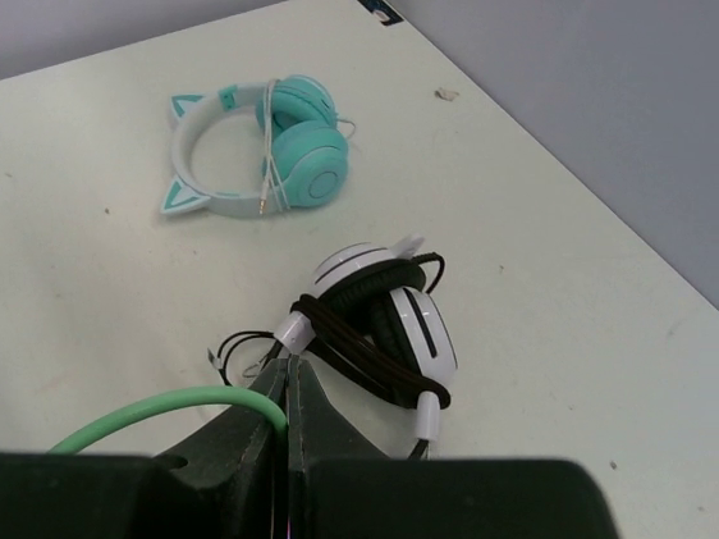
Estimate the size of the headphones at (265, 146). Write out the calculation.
Actual size ~ 17.7 cm
Edge pixels: (173, 161), (343, 135)
Apparent size = sqrt((343 - 173)**2 + (161 - 135)**2) = 172 px
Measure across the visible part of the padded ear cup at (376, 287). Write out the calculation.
Actual size ~ 7.0 cm
Edge pixels: (341, 315), (411, 261)
Apparent size = sqrt((411 - 341)**2 + (315 - 261)**2) = 88 px
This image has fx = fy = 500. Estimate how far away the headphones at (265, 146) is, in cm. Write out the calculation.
Distance = focal length * actual size / apparent size = 500 * 17.7 / 172 = 51.5 cm
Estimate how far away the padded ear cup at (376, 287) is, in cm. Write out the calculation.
Distance = focal length * actual size / apparent size = 500 * 7.0 / 88 = 39.8 cm
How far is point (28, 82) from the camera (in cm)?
59.7
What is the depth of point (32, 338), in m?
0.441
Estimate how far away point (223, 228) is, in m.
0.513
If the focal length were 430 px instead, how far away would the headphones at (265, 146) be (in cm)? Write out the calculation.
Distance = focal length * actual size / apparent size = 430 * 17.7 / 172 = 44.2 cm
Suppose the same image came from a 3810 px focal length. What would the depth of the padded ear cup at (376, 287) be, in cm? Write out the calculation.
Distance = focal length * actual size / apparent size = 3810 * 7.0 / 88 = 303.1 cm
